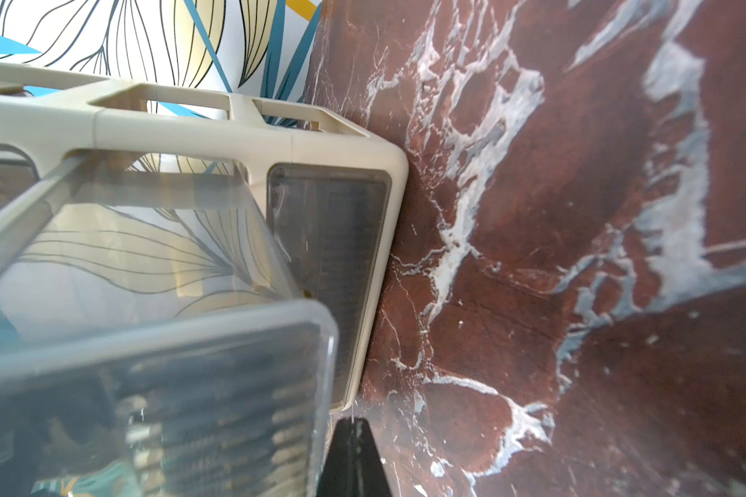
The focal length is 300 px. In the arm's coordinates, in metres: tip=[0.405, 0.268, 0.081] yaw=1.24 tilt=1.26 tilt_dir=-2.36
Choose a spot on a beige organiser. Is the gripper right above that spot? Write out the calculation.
Beige organiser: pixel (326, 174)
Where the gripper would land: (509, 400)
Offset right in the image ≈ -0.062 m
Offset up in the image ≈ 0.090 m
Image right, in the arm's axes = (cos(yaw), sin(yaw)) = (cos(1.24), sin(1.24)) = (0.325, 0.946)
Image up, in the arm's axes = (-sin(yaw), cos(yaw)) = (-0.946, 0.325)
Move = offset right × image right + offset up × image up = -0.062 × (0.325, 0.946) + 0.090 × (-0.946, 0.325) = (-0.105, -0.029) m
New position = tip + move = (0.405, 0.268) + (-0.105, -0.029) = (0.300, 0.239) m
Distance to move = √((-0.105)² + (-0.029)²) = 0.109 m
Lined up (within 0.02 m)? 0.109 ≥ 0.02, so no
